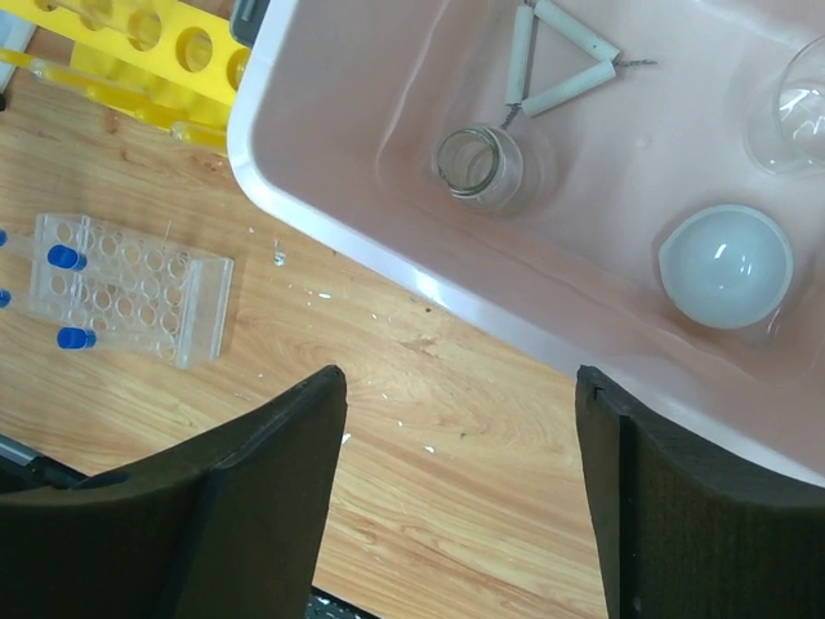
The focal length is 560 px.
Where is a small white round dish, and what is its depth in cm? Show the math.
Location: (725, 254)
Edges: (684, 311), (774, 220)
Size in the image = sqrt((774 - 684)^2 + (311 - 220)^2) = 128 px
True size ≈ 6.5 cm
Depth = focal length * true size / size in the image = 560 * 6.5 / 128 = 28.4 cm
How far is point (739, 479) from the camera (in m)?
0.07
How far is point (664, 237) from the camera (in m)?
0.32
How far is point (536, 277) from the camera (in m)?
0.29
